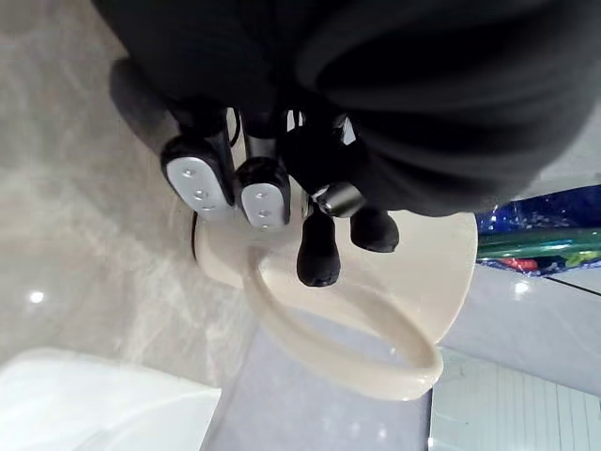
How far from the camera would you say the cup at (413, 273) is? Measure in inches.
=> The cup at (413, 273) sits about 5.0 in away.
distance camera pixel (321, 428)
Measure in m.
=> 0.390 m from the camera.
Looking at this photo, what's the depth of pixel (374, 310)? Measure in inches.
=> I'd say 5.2 in.
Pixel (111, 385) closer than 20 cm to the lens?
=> Yes.
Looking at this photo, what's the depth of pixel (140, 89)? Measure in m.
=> I'd estimate 0.069 m.
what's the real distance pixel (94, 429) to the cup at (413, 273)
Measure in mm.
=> Somewhere around 143 mm.
